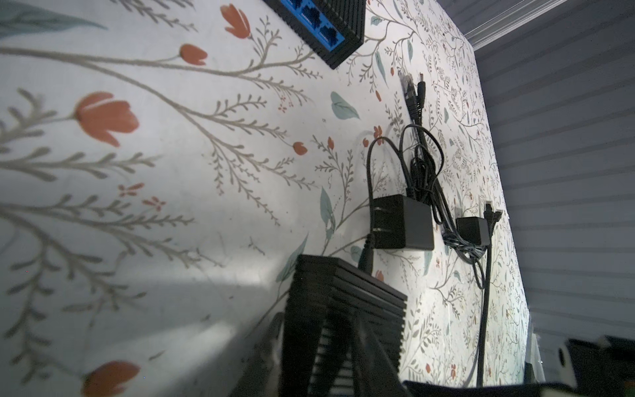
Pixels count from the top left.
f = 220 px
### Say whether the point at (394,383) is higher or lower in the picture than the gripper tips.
Lower.

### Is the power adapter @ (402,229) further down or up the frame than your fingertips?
Up.

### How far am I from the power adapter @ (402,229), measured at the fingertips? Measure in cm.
8.5 cm.

